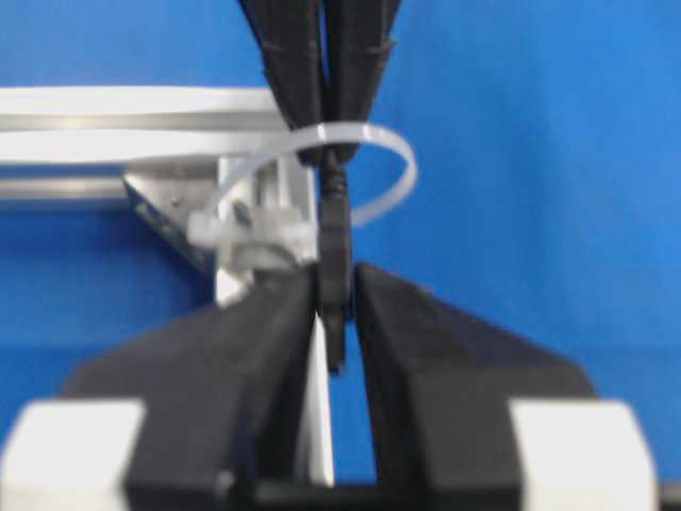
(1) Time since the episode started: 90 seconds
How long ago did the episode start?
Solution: 90 seconds ago.
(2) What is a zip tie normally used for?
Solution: It is normally used to bundle or fasten things together.
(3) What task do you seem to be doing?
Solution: I seem to be using tweezer-like tips to handle the end of a white zip tie looped around a metal frame.
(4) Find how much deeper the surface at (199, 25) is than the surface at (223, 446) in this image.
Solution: 21.2 centimeters.
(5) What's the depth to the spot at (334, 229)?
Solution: 15.4 centimeters.
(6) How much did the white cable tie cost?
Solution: Can't tell from the photo.
